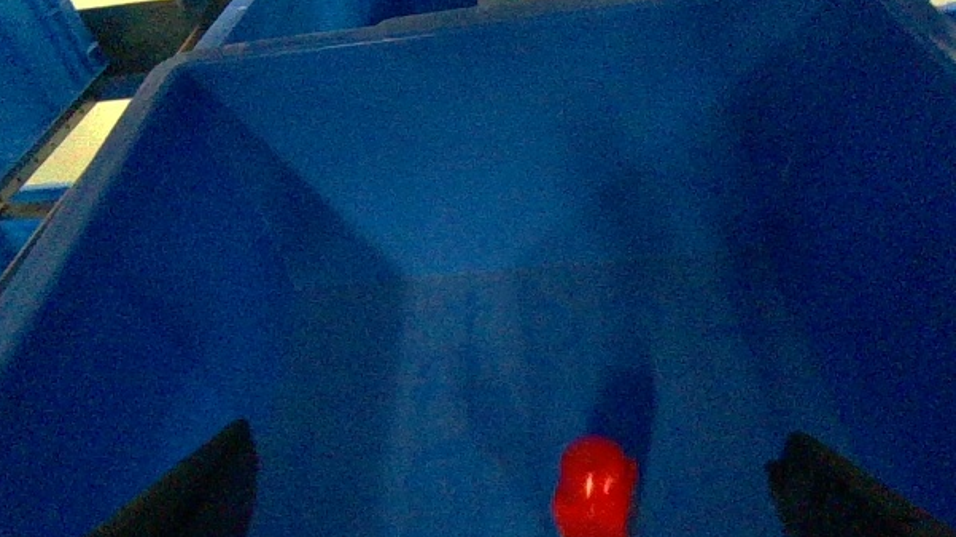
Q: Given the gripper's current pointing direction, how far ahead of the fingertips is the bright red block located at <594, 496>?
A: 11.6 cm.
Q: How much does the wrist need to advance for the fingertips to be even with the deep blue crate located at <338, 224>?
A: 29.3 cm.
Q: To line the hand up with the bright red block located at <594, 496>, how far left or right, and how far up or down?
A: Right 4.6 cm and down 13.7 cm.
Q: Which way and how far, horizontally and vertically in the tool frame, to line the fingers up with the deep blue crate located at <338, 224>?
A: Left 9.0 cm and down 9.0 cm.
